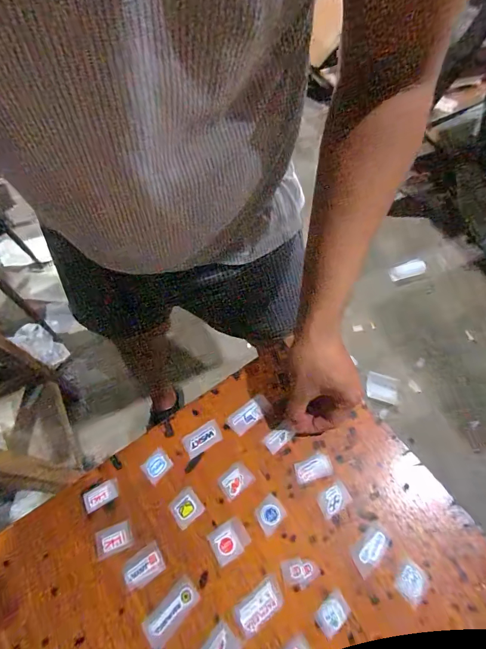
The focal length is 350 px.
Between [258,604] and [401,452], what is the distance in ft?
0.73

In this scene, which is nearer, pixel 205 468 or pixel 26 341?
pixel 205 468

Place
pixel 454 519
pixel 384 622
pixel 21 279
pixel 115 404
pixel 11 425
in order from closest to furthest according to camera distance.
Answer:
pixel 384 622 → pixel 454 519 → pixel 11 425 → pixel 115 404 → pixel 21 279

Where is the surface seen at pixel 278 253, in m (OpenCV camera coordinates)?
(0.049, -0.099, 0.491)

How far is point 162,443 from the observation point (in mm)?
431

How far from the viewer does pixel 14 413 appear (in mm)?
1060

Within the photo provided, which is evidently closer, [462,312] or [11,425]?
[11,425]

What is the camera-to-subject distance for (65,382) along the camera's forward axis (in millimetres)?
1258

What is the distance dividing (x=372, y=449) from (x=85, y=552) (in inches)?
13.38

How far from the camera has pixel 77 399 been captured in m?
1.25

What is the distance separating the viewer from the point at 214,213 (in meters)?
0.36

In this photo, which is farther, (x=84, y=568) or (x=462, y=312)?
(x=462, y=312)

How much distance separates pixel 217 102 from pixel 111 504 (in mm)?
416

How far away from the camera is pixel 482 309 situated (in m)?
1.32

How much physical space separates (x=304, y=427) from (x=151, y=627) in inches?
9.87

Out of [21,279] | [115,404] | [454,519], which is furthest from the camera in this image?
[21,279]

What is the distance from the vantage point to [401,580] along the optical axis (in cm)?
36.1

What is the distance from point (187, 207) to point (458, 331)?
1.33 metres

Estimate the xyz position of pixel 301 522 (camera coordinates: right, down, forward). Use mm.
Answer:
(64, 217, 389)

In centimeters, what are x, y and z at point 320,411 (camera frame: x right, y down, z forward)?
(8.8, 9.8, 40.1)

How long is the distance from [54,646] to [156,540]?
128 millimetres

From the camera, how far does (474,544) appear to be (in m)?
0.37

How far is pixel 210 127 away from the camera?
0.27 metres
